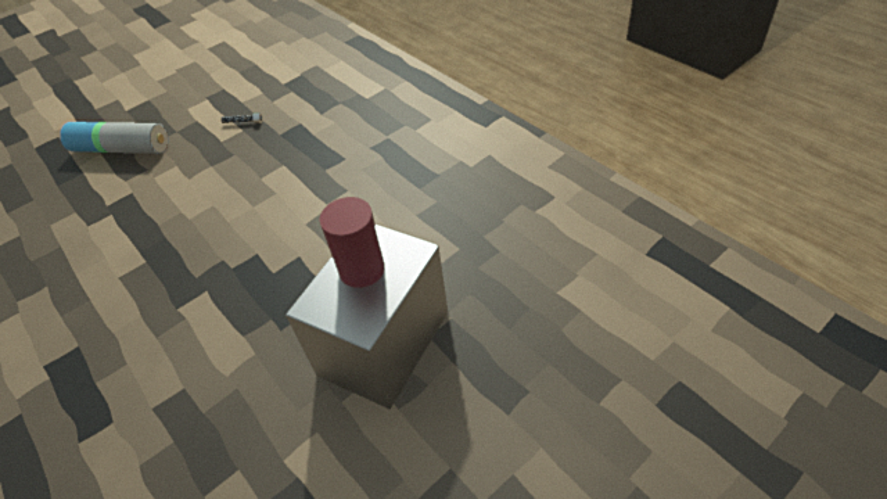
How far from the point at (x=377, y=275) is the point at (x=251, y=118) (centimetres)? 23.3 centimetres.
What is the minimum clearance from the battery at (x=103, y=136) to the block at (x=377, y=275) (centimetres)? 20.7 centimetres.
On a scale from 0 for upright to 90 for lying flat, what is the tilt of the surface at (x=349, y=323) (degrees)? 90 degrees.
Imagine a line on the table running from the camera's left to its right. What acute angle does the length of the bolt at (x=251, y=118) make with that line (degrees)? 2 degrees.
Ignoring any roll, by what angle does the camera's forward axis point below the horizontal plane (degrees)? 49 degrees.
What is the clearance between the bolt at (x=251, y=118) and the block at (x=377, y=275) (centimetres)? 18.4 centimetres.
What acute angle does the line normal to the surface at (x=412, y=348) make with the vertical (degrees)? 90 degrees.
